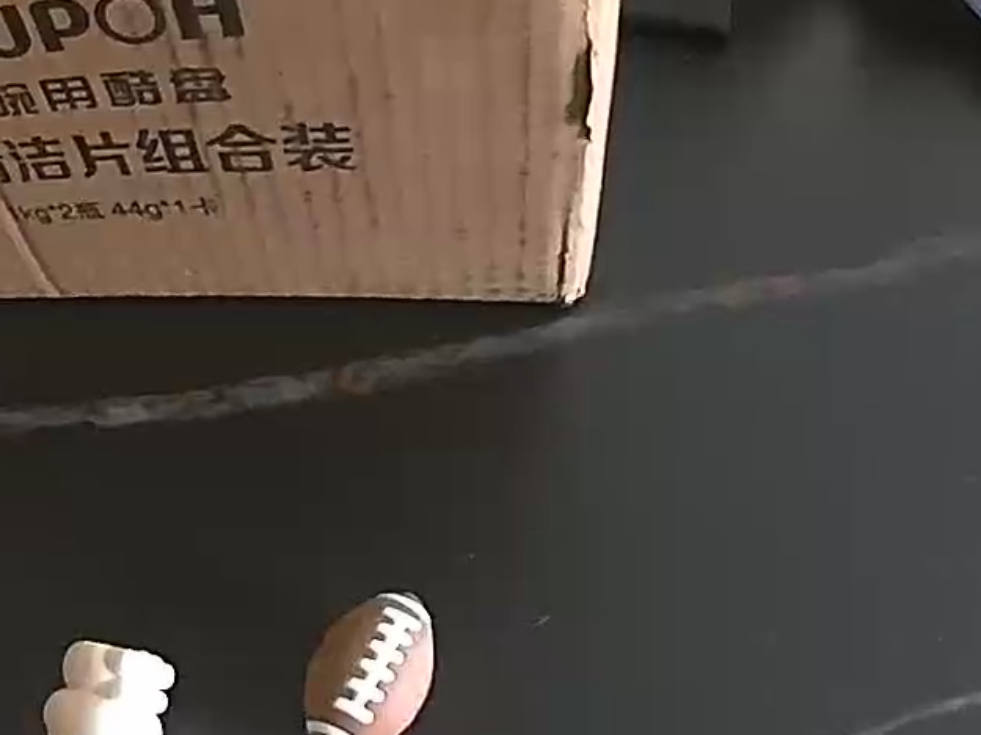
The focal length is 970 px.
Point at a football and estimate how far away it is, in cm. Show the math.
Location: (371, 677)
Opposite edges: (305, 678), (433, 678)
Size in pixels = 433 - 305 = 128 px
Real size: about 2.2 cm
Distance from the camera = focal length * real size / size in pixels = 970 * 2.2 / 128 = 16.7 cm
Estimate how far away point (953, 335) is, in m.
0.213
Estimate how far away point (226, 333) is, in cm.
22.5
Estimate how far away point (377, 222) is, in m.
0.198
